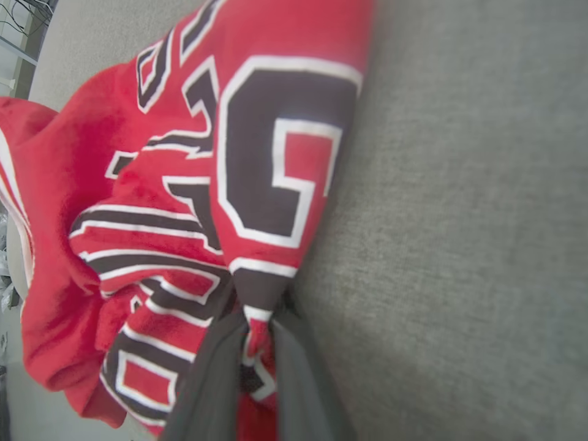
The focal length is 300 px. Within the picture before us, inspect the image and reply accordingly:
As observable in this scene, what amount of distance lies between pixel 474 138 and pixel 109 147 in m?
0.12

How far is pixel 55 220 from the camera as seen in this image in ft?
0.32

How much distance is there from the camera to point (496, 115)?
0.07 metres

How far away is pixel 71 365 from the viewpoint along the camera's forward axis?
0.11 m

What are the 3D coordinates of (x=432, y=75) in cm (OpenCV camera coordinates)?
(3.3, -3.4, 7.5)

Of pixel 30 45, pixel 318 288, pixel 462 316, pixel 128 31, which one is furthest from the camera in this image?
pixel 30 45

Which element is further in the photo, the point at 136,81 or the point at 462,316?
the point at 136,81

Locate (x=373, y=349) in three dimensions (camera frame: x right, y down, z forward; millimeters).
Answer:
(19, 32, 77)

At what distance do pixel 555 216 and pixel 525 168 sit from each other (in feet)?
0.03

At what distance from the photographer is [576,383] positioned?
5.7cm

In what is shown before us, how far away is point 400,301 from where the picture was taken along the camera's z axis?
7.4 centimetres

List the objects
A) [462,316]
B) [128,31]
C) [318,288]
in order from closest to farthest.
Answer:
[462,316] < [318,288] < [128,31]

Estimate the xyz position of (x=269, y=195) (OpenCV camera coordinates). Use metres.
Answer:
(-0.006, -0.006, 0.070)

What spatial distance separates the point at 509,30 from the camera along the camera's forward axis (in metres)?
0.07

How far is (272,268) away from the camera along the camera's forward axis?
71 millimetres

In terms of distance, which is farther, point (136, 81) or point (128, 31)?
point (128, 31)

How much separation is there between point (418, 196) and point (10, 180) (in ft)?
0.51

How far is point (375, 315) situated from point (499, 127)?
49 millimetres

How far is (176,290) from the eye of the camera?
87 mm

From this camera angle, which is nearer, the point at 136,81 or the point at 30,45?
the point at 136,81

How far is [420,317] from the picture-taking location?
71 mm

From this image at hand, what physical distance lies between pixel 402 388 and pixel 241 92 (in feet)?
0.26

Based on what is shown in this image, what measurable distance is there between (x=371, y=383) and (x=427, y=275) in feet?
0.10
